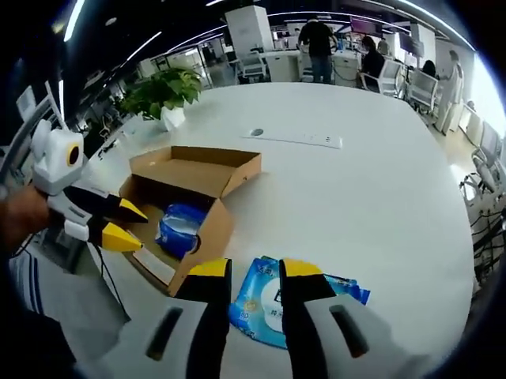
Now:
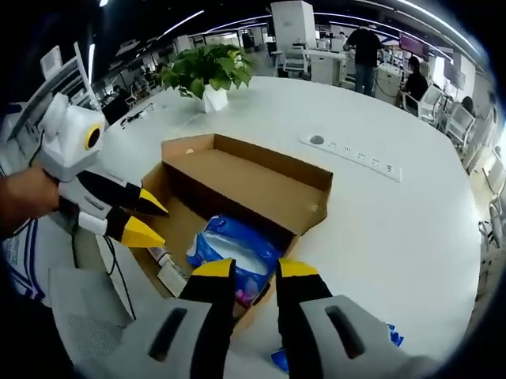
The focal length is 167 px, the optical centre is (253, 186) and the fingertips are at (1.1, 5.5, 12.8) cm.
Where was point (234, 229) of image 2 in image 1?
[181, 209]
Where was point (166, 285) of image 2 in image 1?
[145, 266]
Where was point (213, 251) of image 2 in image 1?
[170, 229]
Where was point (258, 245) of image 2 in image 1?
[198, 216]
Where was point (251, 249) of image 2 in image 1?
[194, 221]
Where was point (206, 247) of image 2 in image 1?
[166, 228]
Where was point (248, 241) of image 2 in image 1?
[192, 215]
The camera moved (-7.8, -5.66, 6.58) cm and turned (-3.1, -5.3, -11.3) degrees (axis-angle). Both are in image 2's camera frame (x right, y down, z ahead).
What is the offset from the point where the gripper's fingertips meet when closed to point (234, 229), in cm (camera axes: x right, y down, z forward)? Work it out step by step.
Same point in image 1: (181, 209)
Lens distortion: small
Corrected for the turn = (181, 209) rotated by (3.1, 5.3, 11.3) degrees = (197, 187)
Disparity in y = 187 - 229 = -42 px
Pixels from centre = 187 - 186 = 1 px
Depth = (focal length * move down - pixels from centre * move ahead) / disparity = (167 * (-5.66) - 1 * 6.58) / (-42) = (-945.22 - 6.58) / (-42) = -951.8 / (-42) = 22.7 cm
Right of the camera ≈ -2.7 cm
Down from the camera ≈ 6.0 cm
From the fingertips = (right, down, depth) - fingertips = (-2.7, 6.0, 22.7) - (1.1, 5.5, 12.8) = (-3.8, 0.5, 9.9) cm
Is that point where the fingertips would close? no
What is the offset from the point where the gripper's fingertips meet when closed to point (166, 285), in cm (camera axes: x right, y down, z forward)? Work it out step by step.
Same point in image 1: (145, 266)
Lens distortion: too large to triangulate
Depth by eye ≈ 16.7 cm
Right of the camera ≈ -11.3 cm
Down from the camera ≈ 12.9 cm
From the fingertips = (right, down, depth) - fingertips = (-11.3, 12.9, 16.7) - (1.1, 5.5, 12.8) = (-12.4, 7.4, 3.9) cm
Is that point where the fingertips would close? no
